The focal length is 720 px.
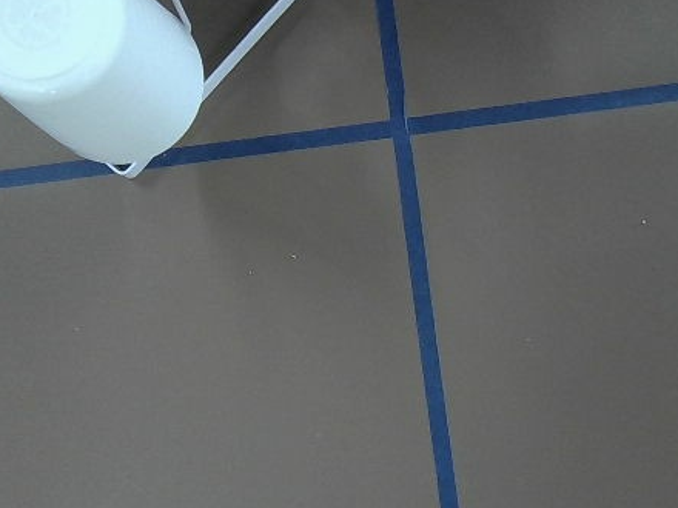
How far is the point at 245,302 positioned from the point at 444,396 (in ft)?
0.398

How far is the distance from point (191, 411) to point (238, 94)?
0.178m

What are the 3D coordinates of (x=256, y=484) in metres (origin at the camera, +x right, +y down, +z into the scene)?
(-0.045, 0.127, 0.395)

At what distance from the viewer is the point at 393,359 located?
394 mm

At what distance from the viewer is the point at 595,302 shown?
38.9 centimetres

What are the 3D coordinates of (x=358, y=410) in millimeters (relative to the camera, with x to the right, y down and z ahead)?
(11, 86, 393)

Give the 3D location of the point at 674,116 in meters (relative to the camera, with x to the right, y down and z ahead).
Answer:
(0.184, -0.076, 0.391)

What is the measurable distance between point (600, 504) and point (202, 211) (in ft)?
0.890

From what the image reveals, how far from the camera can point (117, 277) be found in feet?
1.320

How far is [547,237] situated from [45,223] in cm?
27.9

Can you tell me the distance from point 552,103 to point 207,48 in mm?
194

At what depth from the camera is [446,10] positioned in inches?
15.71

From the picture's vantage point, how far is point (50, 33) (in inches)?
9.50

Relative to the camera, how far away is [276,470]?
39.4 centimetres

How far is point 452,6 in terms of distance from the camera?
39.9 centimetres

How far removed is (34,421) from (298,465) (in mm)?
149

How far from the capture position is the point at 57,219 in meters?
0.405

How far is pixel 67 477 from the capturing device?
400 millimetres
